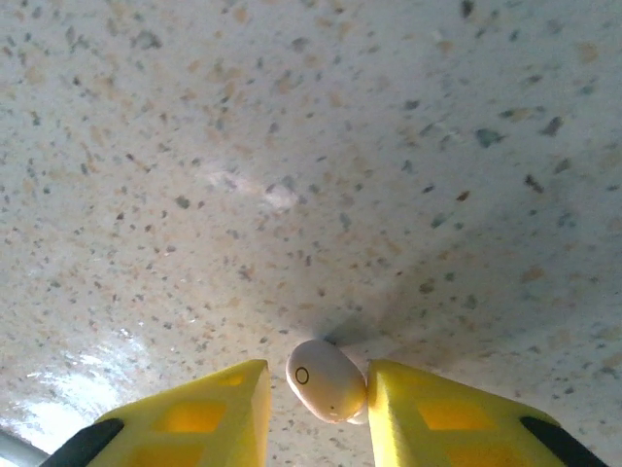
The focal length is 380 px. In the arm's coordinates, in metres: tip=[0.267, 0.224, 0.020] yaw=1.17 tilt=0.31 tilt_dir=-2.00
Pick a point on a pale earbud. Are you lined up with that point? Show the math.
Pale earbud: pixel (325, 378)
Where the gripper would land: (318, 378)
Error right in the image: about 0.001 m
Error up in the image: about 0.002 m
Image right, in the arm's axes = (cos(yaw), sin(yaw)) = (cos(1.17), sin(1.17)) = (0.390, 0.921)
Image up, in the arm's axes = (-sin(yaw), cos(yaw)) = (-0.921, 0.390)
Move = error right * image right + error up * image up = 0.001 * (0.390, 0.921) + 0.002 * (-0.921, 0.390) = (-0.001, 0.002) m
New position = tip + move = (0.267, 0.224) + (-0.001, 0.002) = (0.266, 0.226) m
Length of the move = sqrt((-0.001)^2 + 0.002^2) = 0.002 m
Lined up (within 0.02 m)? 0.002 < 0.02, so yes
